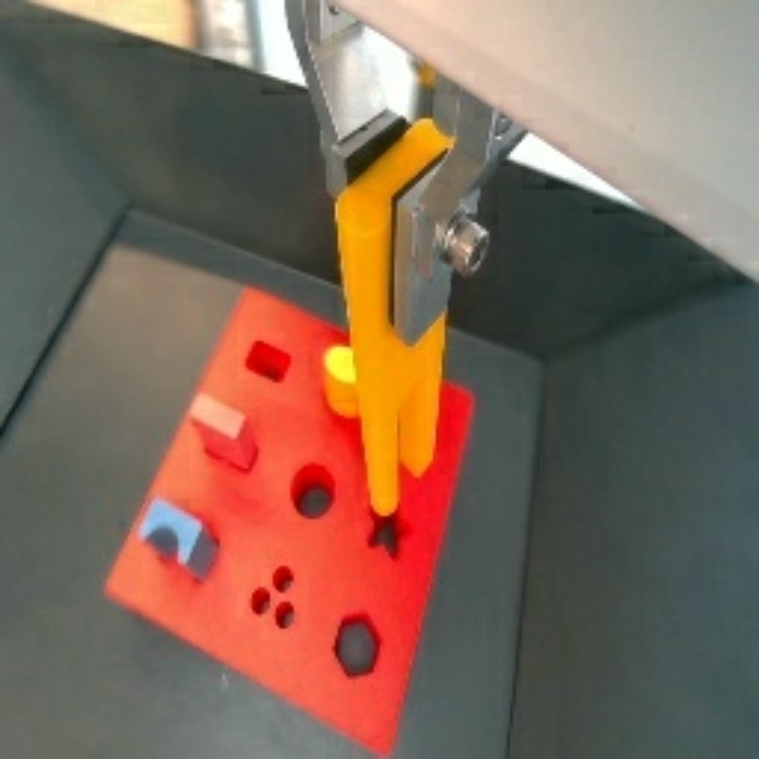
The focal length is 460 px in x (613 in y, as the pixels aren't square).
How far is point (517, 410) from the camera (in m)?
0.476
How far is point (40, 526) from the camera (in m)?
0.402
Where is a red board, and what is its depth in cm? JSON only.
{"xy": [232, 517], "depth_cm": 36.9}
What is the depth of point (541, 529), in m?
0.423
